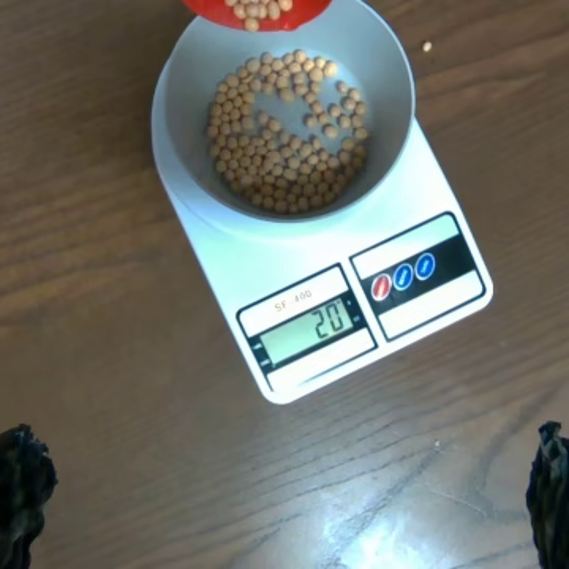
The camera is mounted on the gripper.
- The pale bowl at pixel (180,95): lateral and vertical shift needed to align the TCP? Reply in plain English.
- The alignment correction needed for the pale bowl in the gripper's frame is 5.6 centimeters to the left and 4.5 centimeters up.
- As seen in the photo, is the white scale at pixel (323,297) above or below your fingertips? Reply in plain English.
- The white scale at pixel (323,297) appears above the fingertips in the photo.
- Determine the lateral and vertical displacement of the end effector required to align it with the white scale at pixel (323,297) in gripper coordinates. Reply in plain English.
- To line the gripper up with the white scale at pixel (323,297) in its own frame, it should move 1.7 centimeters to the right and 6.6 centimeters down.
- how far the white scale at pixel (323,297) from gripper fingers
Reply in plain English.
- From the fingertips, the distance to the white scale comes to 20.6 centimeters.
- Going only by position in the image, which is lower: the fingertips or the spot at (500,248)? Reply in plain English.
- In the image, the fingertips appear lower than the spot at (500,248).
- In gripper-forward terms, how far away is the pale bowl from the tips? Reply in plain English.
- The gripper's remaining advance to be level with the pale bowl is 19.9 centimeters.
